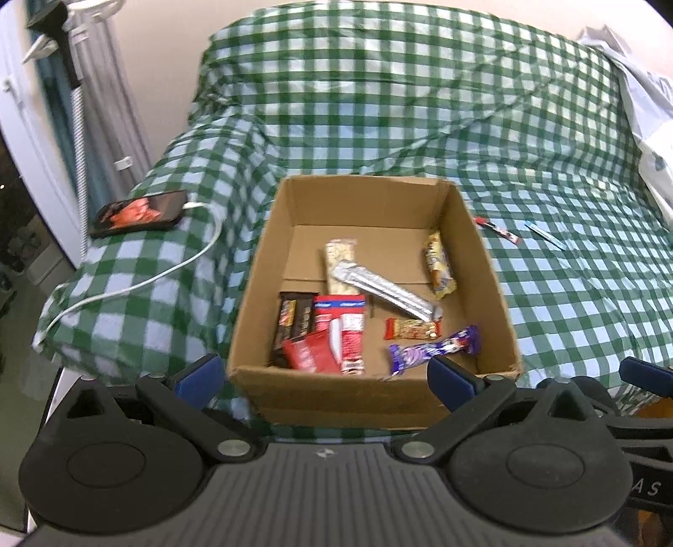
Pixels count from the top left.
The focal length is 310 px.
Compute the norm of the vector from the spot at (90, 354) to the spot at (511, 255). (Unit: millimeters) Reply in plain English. Looks like 665 mm.
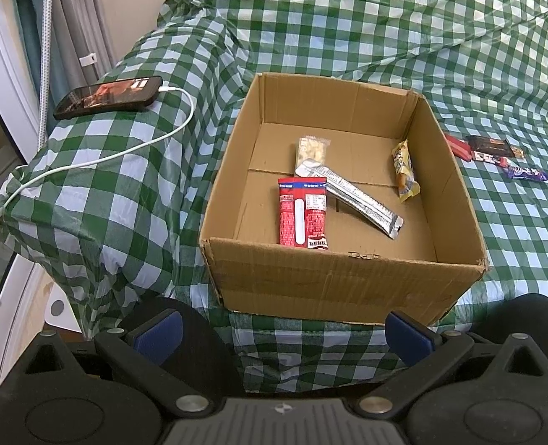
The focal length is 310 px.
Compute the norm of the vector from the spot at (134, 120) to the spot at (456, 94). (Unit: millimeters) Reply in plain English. Looks like 750 mm.
